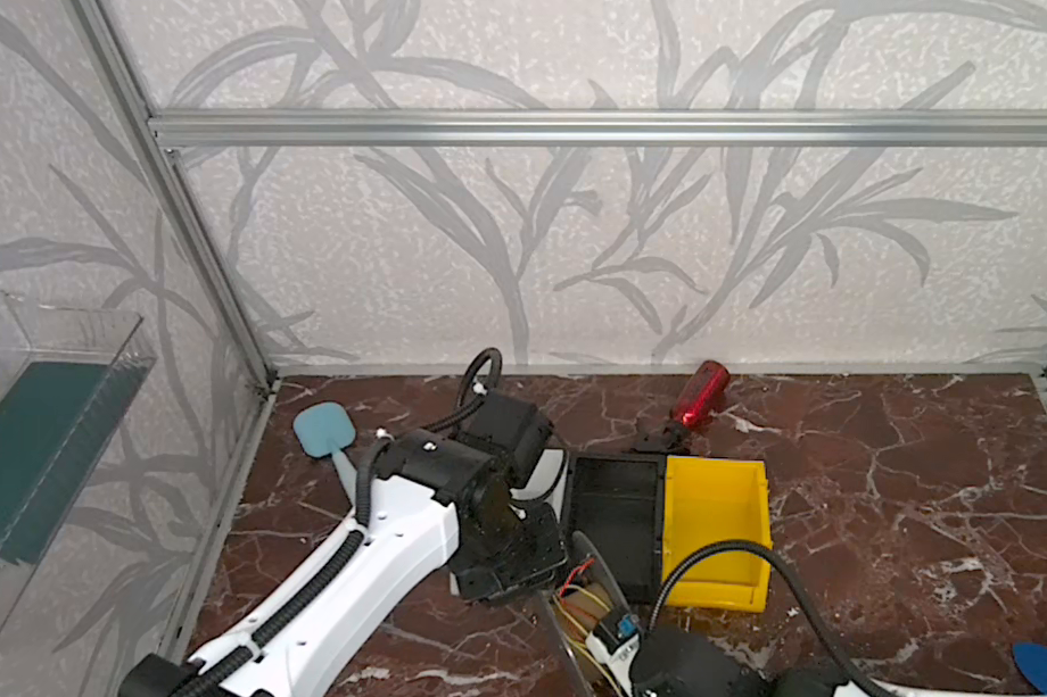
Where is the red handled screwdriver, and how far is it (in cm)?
(707, 388), 116.8 cm
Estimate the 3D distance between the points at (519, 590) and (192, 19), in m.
0.700
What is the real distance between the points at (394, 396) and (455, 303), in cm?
16.3
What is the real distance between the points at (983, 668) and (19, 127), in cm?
113.2
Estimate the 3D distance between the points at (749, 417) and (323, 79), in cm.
68.3
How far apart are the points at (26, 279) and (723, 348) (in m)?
0.852
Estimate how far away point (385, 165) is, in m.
1.019
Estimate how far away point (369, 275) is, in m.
1.153
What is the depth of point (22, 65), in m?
0.796
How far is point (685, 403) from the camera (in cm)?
116.7
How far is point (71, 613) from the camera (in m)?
0.865
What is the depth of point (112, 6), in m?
0.868
